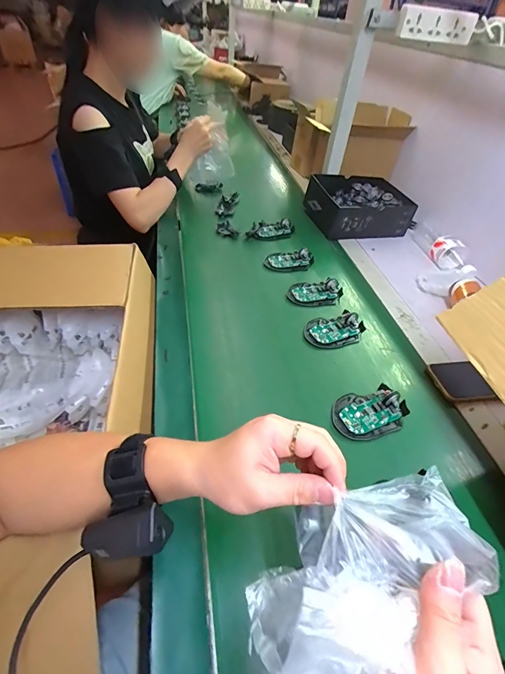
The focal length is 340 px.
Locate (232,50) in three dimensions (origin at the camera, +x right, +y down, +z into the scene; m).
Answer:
(-0.121, -1.715, 2.015)

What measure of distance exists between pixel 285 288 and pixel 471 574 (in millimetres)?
533

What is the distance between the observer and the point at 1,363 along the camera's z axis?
61.0 cm

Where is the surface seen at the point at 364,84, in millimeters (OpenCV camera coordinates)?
(329, -741, 989)

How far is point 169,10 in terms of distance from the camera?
2.314 feet

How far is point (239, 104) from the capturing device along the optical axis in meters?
1.876

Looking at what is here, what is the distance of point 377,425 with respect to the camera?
475 mm

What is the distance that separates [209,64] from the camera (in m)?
1.525

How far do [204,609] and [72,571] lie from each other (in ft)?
0.429

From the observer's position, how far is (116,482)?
0.288 meters

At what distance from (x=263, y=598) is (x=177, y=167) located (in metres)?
0.862

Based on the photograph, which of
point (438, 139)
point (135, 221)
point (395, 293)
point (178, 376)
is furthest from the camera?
point (438, 139)

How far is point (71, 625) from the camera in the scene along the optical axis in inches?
12.40

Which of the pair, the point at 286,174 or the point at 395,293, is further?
the point at 286,174

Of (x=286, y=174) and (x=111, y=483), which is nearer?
(x=111, y=483)

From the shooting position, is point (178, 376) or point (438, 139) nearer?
point (178, 376)

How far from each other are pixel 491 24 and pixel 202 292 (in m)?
0.866

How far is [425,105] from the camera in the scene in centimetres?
89.9

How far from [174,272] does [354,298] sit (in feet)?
1.214

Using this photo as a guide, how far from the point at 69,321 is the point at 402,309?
0.628m

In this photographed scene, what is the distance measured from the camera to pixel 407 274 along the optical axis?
0.764 metres

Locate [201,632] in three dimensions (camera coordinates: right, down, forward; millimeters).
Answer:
(-47, 271, 308)

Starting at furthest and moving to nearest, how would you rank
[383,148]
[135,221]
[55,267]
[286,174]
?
[286,174], [383,148], [135,221], [55,267]
